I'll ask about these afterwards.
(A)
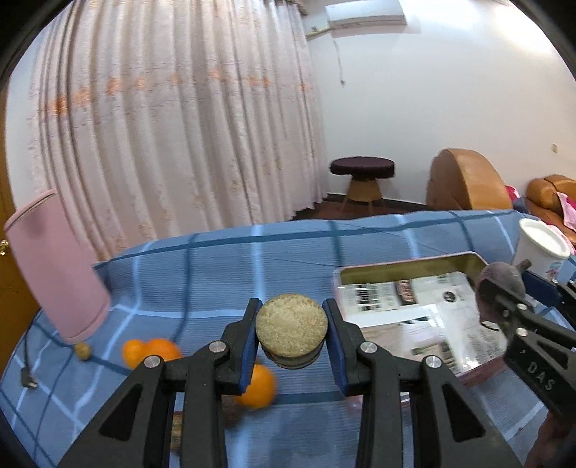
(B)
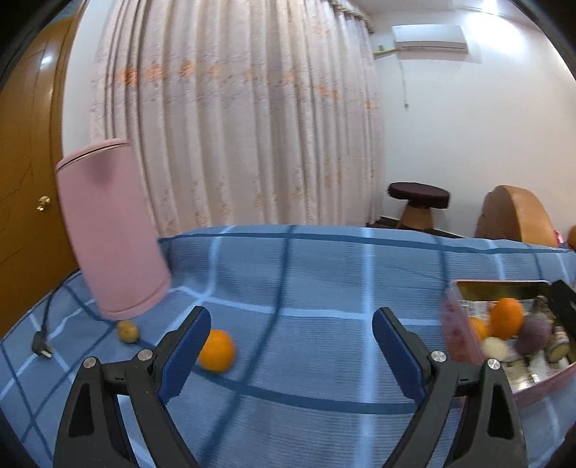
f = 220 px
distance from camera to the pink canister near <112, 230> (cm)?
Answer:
19.9 centimeters
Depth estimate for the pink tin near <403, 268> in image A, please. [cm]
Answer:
23.3 centimeters
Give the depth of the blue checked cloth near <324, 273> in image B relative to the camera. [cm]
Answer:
26.3 centimeters
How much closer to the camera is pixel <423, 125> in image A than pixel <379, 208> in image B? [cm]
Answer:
71.9 centimeters
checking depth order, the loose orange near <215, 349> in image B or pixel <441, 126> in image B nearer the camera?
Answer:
The loose orange near <215, 349> in image B
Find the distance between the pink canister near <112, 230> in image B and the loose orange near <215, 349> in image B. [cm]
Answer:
18.5 centimeters
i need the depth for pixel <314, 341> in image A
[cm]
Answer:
8.9 centimeters
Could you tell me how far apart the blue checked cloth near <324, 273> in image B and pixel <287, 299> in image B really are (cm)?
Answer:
5.4 centimeters
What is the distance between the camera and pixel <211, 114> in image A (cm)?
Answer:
103.4 centimeters
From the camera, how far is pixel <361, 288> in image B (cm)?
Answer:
24.7 centimeters
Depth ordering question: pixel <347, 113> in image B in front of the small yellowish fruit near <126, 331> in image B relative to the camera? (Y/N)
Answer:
N
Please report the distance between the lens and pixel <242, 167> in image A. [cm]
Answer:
135.8 centimeters
